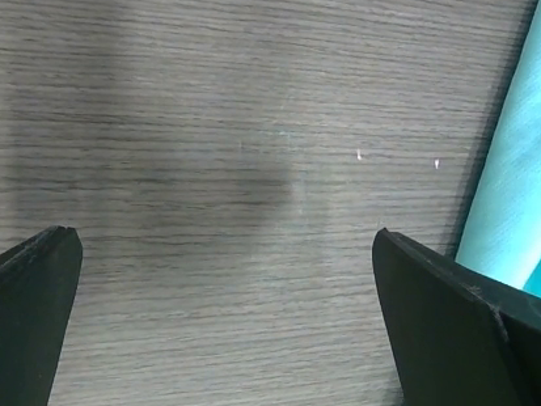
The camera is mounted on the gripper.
Of the two, the point at <329, 246> and the point at <250, 60>, which one is farther back?
The point at <329, 246>

What is the distance between the camera and the point at <360, 123>?
18.4 cm

What's the depth to the point at <398, 94>?
18.7 cm

Need depth of the point at <136, 206> from the camera.
16.3 cm

What distance is the point at <367, 367> from the camera at?
21.4 cm

I'd like the distance from the camera to the point at <474, 25>.
19.1 cm

